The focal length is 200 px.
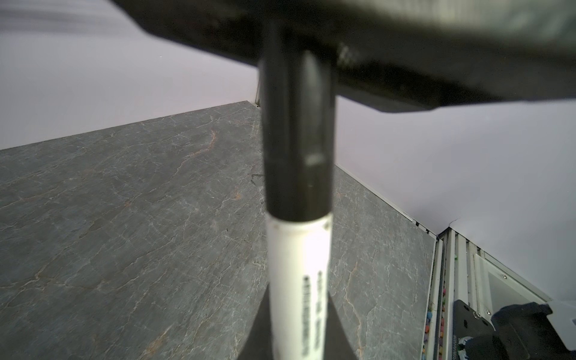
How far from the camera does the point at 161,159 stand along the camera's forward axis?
16.67 inches

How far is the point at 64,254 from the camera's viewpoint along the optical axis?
0.27 m

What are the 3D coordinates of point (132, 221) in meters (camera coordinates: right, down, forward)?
(-0.252, 0.066, 0.320)

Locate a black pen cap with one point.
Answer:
[295,140]

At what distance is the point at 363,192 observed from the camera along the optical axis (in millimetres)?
560

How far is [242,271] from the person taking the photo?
1.048 ft

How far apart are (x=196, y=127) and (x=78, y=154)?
229 mm

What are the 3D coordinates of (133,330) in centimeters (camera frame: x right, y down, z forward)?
(-18.6, 16.8, 23.7)

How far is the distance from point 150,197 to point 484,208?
748 mm

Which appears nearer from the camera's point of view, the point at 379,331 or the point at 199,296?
the point at 199,296

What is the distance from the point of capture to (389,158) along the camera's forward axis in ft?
1.91

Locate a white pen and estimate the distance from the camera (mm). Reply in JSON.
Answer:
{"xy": [297, 274], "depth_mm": 48}

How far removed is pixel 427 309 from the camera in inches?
15.05

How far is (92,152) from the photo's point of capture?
0.38 meters

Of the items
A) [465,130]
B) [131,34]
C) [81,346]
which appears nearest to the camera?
[81,346]

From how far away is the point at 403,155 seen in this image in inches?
22.08

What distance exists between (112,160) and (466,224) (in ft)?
2.75

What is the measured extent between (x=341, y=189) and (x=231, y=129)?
342 mm

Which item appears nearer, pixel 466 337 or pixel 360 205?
pixel 466 337
